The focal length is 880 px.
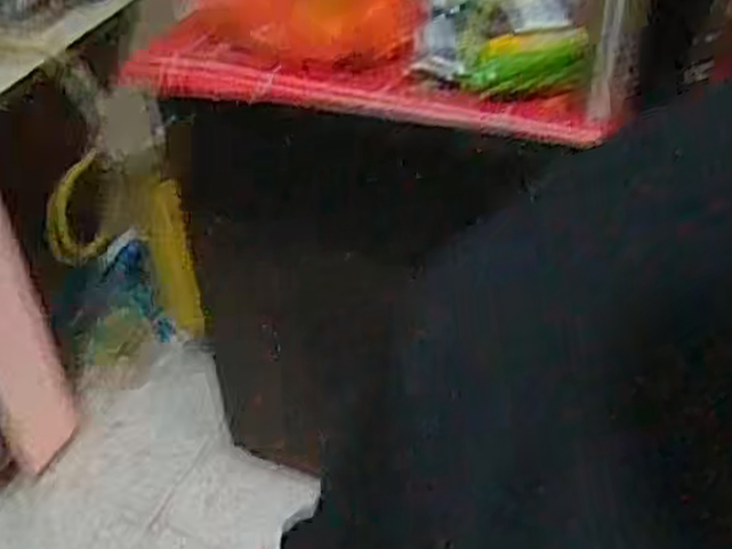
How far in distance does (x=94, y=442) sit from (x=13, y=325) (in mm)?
324

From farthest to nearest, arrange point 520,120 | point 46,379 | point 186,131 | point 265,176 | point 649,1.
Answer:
point 46,379, point 265,176, point 186,131, point 520,120, point 649,1

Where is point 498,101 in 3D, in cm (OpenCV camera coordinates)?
(14.4, -19.3, 99.1)

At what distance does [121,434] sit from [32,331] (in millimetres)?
303

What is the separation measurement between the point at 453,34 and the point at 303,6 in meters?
0.180

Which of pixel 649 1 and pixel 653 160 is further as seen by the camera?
pixel 653 160

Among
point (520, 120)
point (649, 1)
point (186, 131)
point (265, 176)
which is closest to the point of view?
point (649, 1)

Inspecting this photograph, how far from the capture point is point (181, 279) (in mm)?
1709

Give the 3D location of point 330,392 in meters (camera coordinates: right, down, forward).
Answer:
(-0.074, 0.234, 1.762)

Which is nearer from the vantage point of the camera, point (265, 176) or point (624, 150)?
point (624, 150)

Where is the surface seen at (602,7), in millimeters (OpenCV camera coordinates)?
(237, -271, 916)

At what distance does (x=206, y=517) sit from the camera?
5.311ft

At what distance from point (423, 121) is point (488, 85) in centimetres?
8.6

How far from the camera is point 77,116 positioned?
1.439 m

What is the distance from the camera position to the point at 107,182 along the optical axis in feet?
4.972

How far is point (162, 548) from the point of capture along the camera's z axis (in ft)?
5.214

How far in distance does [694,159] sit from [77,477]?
1273mm

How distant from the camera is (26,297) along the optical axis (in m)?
1.549

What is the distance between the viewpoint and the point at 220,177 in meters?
1.314

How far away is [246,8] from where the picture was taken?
117.6cm

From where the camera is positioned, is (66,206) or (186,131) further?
(66,206)

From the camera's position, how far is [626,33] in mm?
923

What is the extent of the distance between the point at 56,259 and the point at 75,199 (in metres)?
0.139
